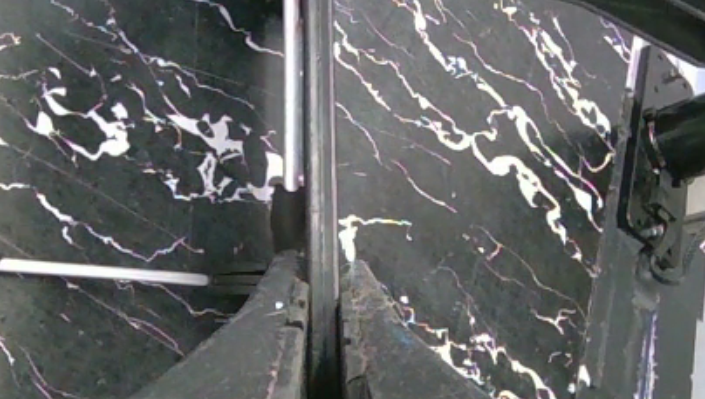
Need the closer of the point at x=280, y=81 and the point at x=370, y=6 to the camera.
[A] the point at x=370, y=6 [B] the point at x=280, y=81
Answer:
B
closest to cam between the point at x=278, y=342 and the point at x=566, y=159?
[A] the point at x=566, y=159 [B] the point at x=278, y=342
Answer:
B
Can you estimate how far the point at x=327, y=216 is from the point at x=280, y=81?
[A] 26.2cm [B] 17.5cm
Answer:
A
